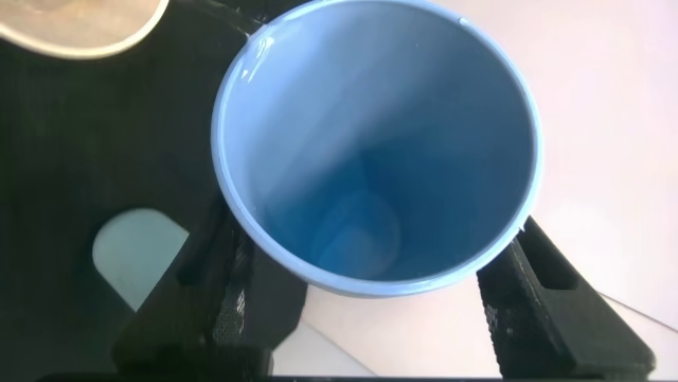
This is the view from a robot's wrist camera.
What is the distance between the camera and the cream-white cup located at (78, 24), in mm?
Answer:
146 mm from the camera.
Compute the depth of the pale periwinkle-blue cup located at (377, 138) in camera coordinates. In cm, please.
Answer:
Around 13.3 cm.
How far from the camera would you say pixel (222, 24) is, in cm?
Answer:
It's roughly 28.7 cm from the lens.
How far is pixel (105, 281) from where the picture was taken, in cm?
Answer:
30.1 cm from the camera.
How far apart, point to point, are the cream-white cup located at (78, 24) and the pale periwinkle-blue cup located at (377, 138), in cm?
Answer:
13.7 cm
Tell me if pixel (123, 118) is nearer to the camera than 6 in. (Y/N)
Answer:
N.
